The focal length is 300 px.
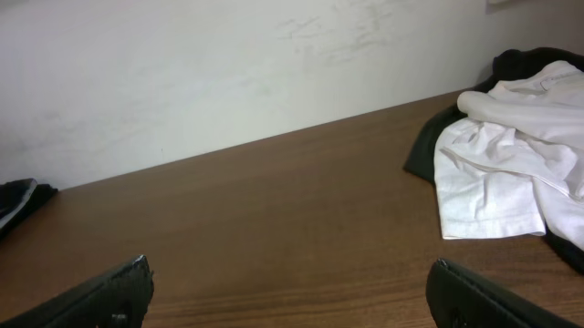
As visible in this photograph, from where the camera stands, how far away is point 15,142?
65.8 cm

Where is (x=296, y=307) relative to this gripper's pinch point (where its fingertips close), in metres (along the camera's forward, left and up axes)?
(0.180, -0.006, -0.100)

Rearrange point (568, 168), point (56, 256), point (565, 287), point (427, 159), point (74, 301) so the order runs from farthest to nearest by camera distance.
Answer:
point (56, 256) → point (427, 159) → point (568, 168) → point (565, 287) → point (74, 301)

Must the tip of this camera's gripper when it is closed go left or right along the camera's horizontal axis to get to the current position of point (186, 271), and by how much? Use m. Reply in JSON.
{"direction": "left", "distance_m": 0.125}

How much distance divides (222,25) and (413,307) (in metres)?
0.520

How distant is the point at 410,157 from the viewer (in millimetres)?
430

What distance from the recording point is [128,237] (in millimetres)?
462

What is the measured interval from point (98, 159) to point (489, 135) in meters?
0.763

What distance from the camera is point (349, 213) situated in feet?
1.197

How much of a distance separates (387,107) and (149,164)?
540 millimetres

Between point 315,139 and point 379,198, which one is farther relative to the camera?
point 315,139

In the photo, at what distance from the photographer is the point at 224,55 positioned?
558 millimetres

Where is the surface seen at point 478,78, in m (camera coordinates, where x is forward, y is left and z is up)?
(0.573, -0.370, 0.164)

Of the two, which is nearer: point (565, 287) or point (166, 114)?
point (565, 287)

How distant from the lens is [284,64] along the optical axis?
56.4cm

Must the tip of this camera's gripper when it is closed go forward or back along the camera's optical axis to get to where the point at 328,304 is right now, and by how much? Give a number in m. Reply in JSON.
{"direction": "forward", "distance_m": 0.174}

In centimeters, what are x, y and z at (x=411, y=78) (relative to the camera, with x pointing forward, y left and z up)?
(57.5, -23.7, 16.4)

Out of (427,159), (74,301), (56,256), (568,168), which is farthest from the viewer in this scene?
(56,256)

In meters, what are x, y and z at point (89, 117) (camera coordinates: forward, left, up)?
(0.625, 0.425, 0.098)

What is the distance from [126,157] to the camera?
0.671 metres

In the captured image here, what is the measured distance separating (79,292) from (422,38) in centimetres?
61.0

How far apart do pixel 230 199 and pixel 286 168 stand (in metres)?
0.110

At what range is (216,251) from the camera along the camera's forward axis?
0.375m

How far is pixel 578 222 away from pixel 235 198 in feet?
1.299

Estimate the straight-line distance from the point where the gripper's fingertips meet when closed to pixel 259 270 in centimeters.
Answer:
25.0

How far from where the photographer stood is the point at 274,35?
0.539m

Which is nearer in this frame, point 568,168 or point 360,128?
point 568,168
